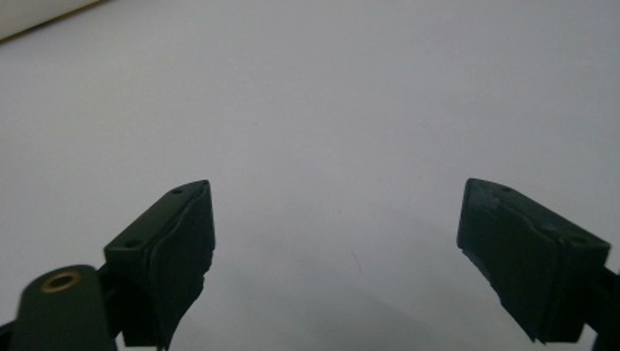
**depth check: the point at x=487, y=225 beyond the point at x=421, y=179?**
no

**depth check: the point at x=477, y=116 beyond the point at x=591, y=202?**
yes

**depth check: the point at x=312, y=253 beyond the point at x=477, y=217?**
yes

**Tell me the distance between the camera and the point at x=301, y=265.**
It's 5.4 inches away.

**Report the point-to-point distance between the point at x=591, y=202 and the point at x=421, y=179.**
Straight line: 3.2 inches.

